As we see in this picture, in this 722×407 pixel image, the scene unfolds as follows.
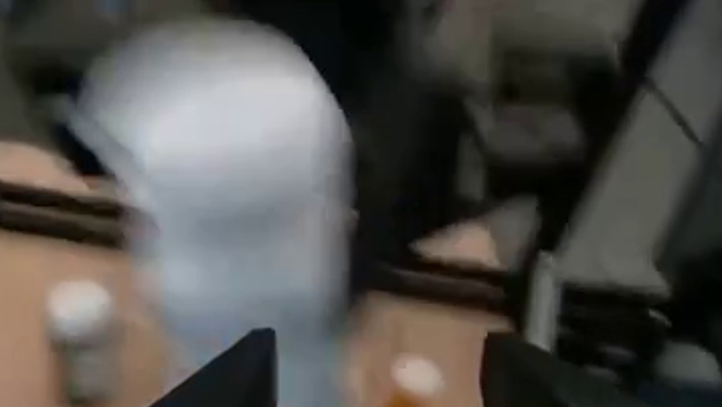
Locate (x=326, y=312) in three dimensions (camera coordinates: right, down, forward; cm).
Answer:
(-0.7, 2.1, 12.7)

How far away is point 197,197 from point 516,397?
57mm

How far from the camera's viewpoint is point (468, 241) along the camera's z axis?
3.194 feet

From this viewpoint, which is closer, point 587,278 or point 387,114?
point 387,114

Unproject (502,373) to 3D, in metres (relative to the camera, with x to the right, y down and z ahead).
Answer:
(0.021, 0.025, 0.097)

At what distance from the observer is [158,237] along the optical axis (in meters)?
0.110

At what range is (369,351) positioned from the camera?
0.754 m

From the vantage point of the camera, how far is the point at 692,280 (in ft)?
2.957

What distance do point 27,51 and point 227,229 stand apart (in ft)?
0.453

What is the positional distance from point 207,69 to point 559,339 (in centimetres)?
83.1

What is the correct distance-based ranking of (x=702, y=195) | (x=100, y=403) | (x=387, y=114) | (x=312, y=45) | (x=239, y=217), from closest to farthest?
(x=239, y=217) → (x=387, y=114) → (x=312, y=45) → (x=100, y=403) → (x=702, y=195)

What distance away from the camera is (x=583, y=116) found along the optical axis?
0.212m

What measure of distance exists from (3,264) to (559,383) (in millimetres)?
791

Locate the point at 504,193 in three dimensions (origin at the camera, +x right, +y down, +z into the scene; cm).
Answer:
(4.8, -0.3, 22.3)

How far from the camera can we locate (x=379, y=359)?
746 mm

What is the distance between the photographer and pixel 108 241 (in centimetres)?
80.1

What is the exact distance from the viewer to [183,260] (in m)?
0.110

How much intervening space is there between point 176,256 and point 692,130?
12.674 feet

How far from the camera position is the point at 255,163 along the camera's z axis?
0.105 meters

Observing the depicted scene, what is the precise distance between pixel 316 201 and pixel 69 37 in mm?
131

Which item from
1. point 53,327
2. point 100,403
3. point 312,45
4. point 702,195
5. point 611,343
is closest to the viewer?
point 312,45

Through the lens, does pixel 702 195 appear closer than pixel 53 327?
No

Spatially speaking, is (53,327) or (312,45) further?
(53,327)
